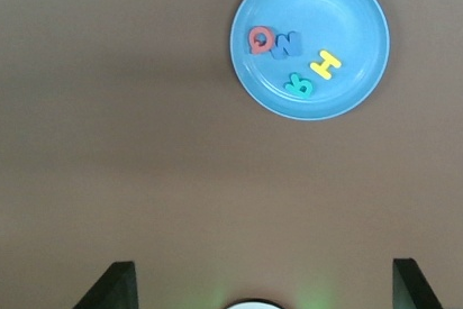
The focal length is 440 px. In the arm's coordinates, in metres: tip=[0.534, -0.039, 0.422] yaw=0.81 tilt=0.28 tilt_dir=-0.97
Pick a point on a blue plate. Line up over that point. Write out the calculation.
Blue plate: at (310, 35)
Spot straight below the gripper: (301, 29)
Error right in the picture ~ 0.011 m
Error up in the picture ~ -0.009 m
Picture right, in the arm's axes = (cos(yaw), sin(yaw)) = (cos(0.81), sin(0.81)) = (0.689, 0.724)
Picture up, in the arm's axes = (-sin(yaw), cos(yaw)) = (-0.724, 0.689)
Move = error right * picture right + error up * picture up = 0.011 * (0.689, 0.724) + (-0.009) * (-0.724, 0.689) = (0.014, 0.002) m
New position = tip + move = (0.534, -0.039) + (0.014, 0.002) = (0.548, -0.037) m
Distance to move = sqrt(0.014**2 + 0.002**2) = 0.014 m
Lined up to begin with (within 0.02 m)? 0.014 < 0.02, so yes
